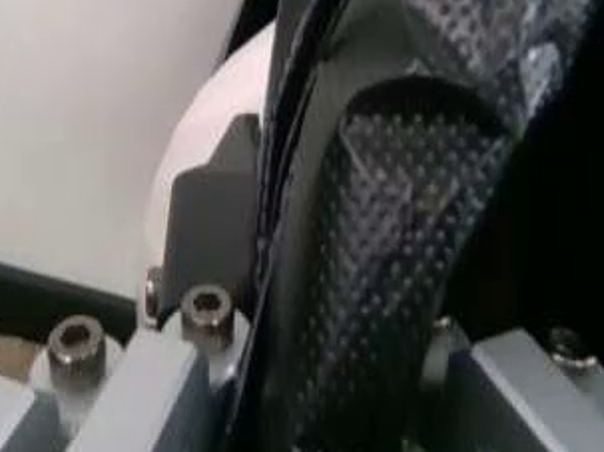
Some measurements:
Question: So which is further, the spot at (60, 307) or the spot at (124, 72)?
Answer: The spot at (60, 307)

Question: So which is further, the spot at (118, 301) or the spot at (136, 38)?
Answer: The spot at (118, 301)

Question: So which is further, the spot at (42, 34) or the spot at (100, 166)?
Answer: The spot at (100, 166)

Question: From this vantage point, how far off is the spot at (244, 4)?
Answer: 41.7 centimeters

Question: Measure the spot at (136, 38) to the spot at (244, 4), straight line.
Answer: 7.3 centimeters

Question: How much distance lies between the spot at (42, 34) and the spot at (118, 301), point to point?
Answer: 18.6 centimeters

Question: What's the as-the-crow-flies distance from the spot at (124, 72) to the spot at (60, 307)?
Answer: 16.0 centimeters

